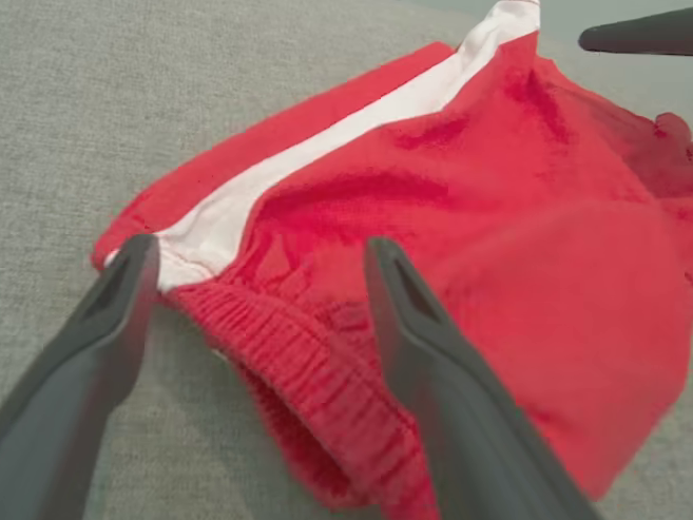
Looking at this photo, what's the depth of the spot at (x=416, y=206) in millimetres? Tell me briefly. About 204 mm.
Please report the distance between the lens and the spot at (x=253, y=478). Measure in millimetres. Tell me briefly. Depth: 134 mm.
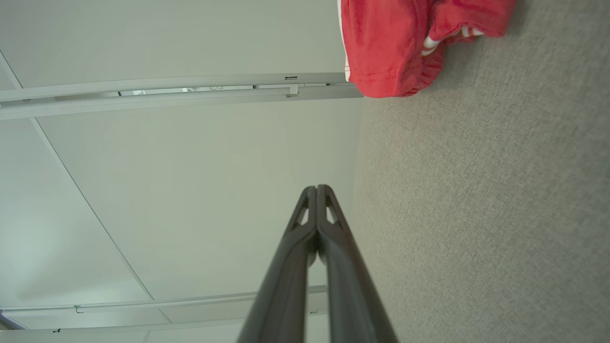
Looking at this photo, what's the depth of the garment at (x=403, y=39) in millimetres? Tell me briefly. About 152 mm.
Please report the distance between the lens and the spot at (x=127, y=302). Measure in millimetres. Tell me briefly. Depth: 1199 mm.
